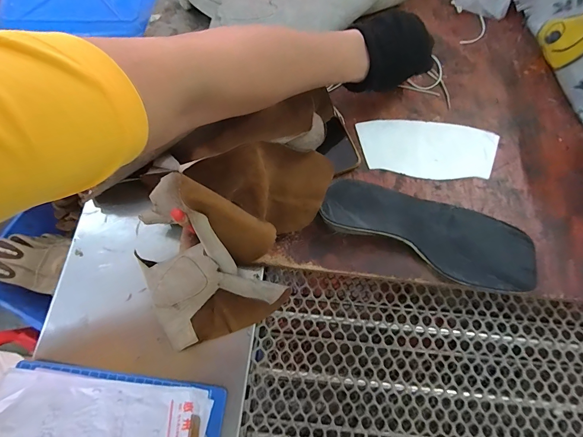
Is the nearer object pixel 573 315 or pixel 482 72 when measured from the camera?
pixel 573 315

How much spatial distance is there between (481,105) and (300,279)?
0.336 m

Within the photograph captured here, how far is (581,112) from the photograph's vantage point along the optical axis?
1.381 feet

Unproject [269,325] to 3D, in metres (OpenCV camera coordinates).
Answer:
(-0.027, 0.127, 0.378)

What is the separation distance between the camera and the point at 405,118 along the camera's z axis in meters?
0.426

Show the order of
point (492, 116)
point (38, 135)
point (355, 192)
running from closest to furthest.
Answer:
1. point (38, 135)
2. point (355, 192)
3. point (492, 116)

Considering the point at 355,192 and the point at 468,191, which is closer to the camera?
the point at 355,192

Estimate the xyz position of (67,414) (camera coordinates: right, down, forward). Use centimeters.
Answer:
(-22.5, 19.6, 31.9)

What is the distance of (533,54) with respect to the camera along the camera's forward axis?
460mm

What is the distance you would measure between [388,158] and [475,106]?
0.486ft

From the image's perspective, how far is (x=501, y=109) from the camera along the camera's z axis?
43.1 cm

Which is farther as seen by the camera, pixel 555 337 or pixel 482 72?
pixel 482 72

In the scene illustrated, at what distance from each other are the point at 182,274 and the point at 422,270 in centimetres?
26.3

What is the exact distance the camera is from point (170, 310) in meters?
0.341

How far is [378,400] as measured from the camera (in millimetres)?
361

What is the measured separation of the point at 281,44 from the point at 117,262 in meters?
0.302

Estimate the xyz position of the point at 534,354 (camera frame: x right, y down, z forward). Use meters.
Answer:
(0.283, 0.159, 0.378)

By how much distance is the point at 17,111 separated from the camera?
13.1 cm

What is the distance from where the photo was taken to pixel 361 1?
428 millimetres

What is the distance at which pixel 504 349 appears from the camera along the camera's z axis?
0.380 metres

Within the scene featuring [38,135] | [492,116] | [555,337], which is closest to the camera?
[38,135]

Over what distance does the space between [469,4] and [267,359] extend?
565 millimetres

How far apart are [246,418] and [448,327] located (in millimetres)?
254
